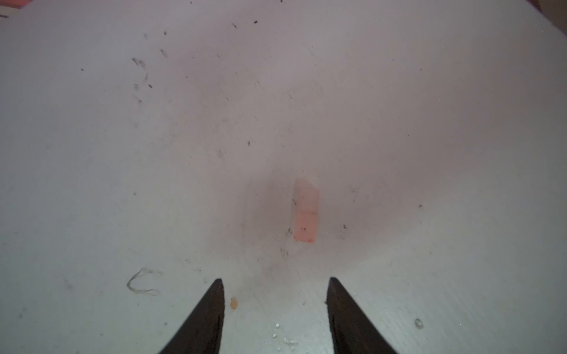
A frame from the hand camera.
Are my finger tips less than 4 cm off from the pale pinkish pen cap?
No.
